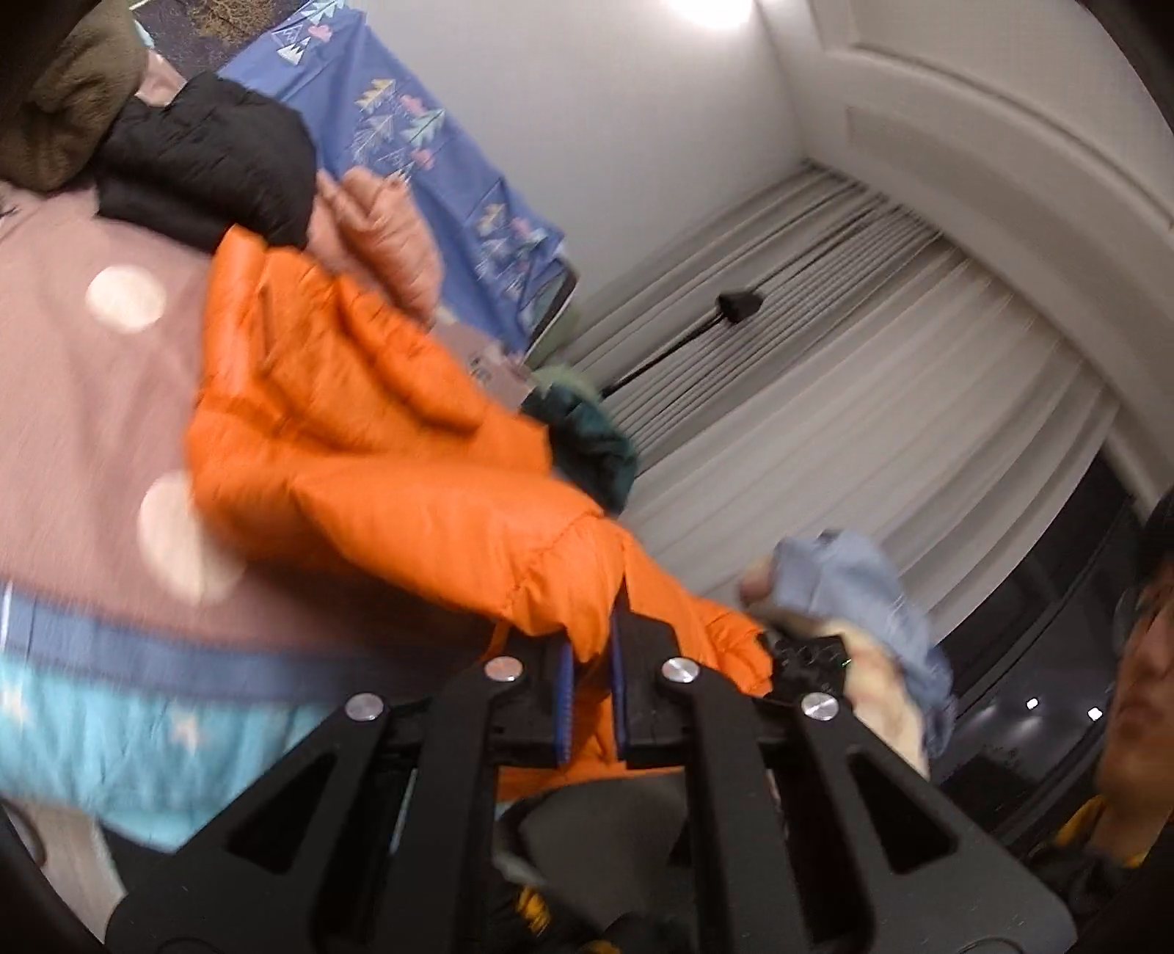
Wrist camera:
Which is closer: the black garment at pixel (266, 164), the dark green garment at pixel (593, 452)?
The black garment
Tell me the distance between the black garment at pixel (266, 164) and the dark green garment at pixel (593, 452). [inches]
26.6 in
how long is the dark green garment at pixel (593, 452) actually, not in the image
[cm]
27.7 cm
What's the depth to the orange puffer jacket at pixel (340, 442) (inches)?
10.6 in
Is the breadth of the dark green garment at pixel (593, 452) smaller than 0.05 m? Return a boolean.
False
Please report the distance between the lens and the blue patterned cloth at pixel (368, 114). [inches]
35.0 in
